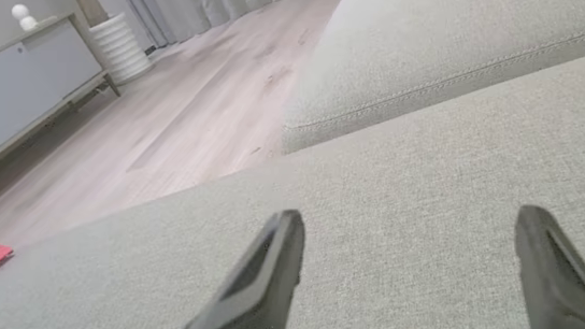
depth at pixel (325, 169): 40.2 cm
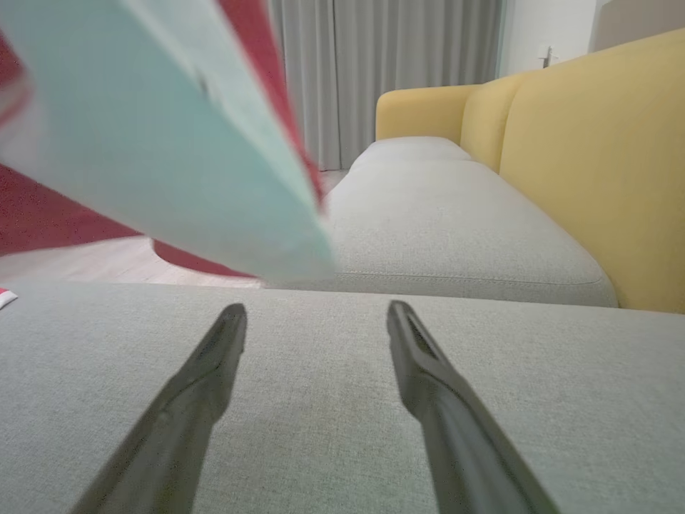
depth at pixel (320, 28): 325.3 cm
